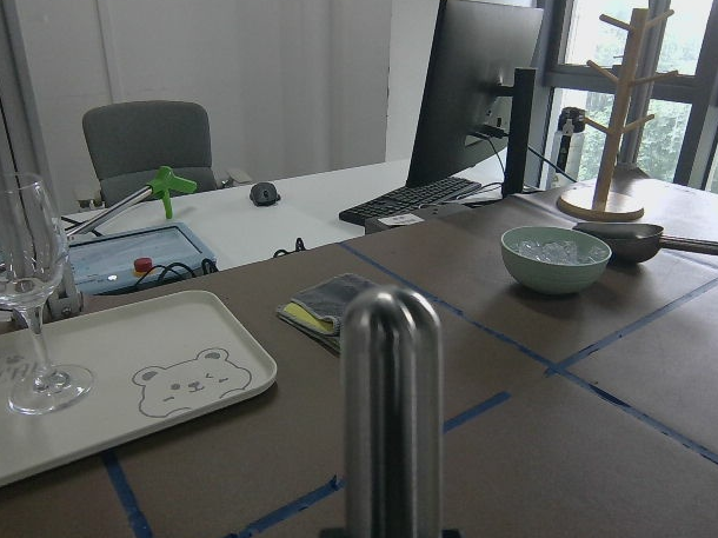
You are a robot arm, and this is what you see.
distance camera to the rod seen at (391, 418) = 10.7 centimeters
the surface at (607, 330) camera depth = 62.1 centimeters
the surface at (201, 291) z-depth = 65.8 centimeters
